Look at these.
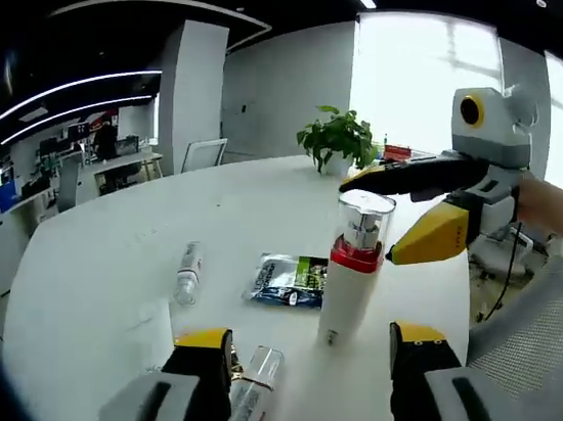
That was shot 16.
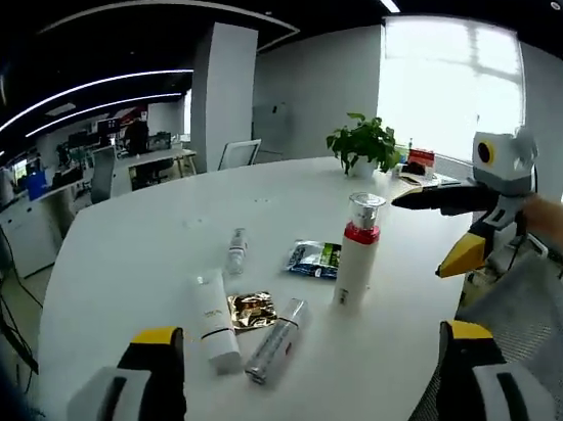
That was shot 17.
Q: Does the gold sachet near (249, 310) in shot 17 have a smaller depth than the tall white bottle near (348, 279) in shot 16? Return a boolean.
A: False
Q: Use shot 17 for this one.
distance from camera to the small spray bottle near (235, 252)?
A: 14.5 inches.
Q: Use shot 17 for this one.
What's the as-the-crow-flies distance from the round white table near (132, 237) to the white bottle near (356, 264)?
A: 21.4 inches.
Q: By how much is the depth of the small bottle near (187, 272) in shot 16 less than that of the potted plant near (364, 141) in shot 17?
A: 27.3 inches.
